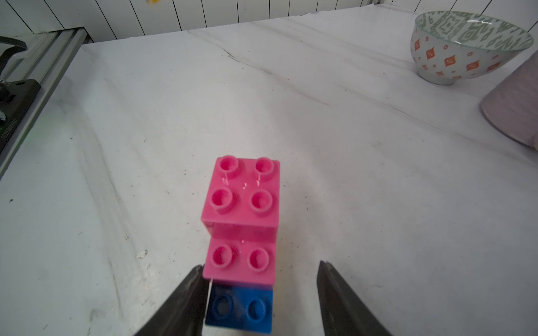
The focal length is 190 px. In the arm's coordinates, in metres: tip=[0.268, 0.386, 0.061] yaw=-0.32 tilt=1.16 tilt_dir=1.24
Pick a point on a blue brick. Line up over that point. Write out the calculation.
Blue brick: pixel (239, 307)
Going straight down, the gripper lands at: (262, 275)
Gap right in the image: about -0.010 m
Gap up in the image: about -0.013 m
Image right, in the arm's axes = (cos(yaw), sin(yaw)) = (cos(-0.32), sin(-0.32)) = (0.949, -0.315)
Image up, in the arm's axes = (-sin(yaw), cos(yaw)) = (0.315, 0.949)
Move = gap right * image right + gap up * image up = -0.010 * (0.949, -0.315) + (-0.013) * (0.315, 0.949) = (-0.014, -0.009) m
Target = tip + move = (0.268, 0.386) + (-0.014, -0.009) = (0.254, 0.377) m
Distance to move = sqrt((-0.014)^2 + (-0.009)^2) = 0.017 m
Already lined up (within 0.02 m)? 0.017 < 0.02, so yes
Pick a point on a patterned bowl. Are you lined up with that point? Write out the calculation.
Patterned bowl: pixel (462, 44)
Going straight down, the gripper lands at: (262, 275)
Gap right in the image: about 0.221 m
Gap up in the image: about 0.213 m
Image right, in the arm's axes = (cos(yaw), sin(yaw)) = (cos(-0.32), sin(-0.32)) = (0.949, -0.315)
Image up, in the arm's axes = (-sin(yaw), cos(yaw)) = (0.315, 0.949)
Move = gap right * image right + gap up * image up = 0.221 * (0.949, -0.315) + 0.213 * (0.315, 0.949) = (0.277, 0.133) m
Target = tip + move = (0.268, 0.386) + (0.277, 0.133) = (0.545, 0.519) m
Distance to move = sqrt(0.277^2 + 0.133^2) = 0.307 m
Lined up (within 0.02 m)? 0.307 >= 0.02, so no
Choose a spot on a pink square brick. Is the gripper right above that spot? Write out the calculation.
Pink square brick: pixel (239, 214)
Going straight down, the gripper lands at: (262, 275)
Gap right in the image: about -0.010 m
Gap up in the image: about 0.014 m
Image right, in the arm's axes = (cos(yaw), sin(yaw)) = (cos(-0.32), sin(-0.32)) = (0.949, -0.315)
Image up, in the arm's axes = (-sin(yaw), cos(yaw)) = (0.315, 0.949)
Move = gap right * image right + gap up * image up = -0.010 * (0.949, -0.315) + 0.014 * (0.315, 0.949) = (-0.005, 0.016) m
Target = tip + move = (0.268, 0.386) + (-0.005, 0.016) = (0.263, 0.402) m
Distance to move = sqrt((-0.005)^2 + 0.016^2) = 0.017 m
Lined up (within 0.02 m)? 0.017 < 0.02, so yes
